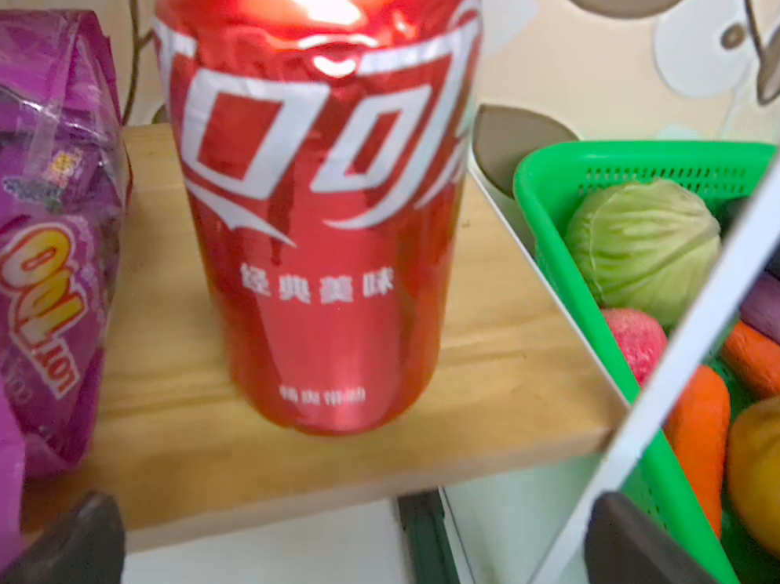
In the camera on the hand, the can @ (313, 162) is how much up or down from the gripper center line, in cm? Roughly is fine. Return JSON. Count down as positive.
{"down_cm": -6}
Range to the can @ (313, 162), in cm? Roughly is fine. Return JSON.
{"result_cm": 9}
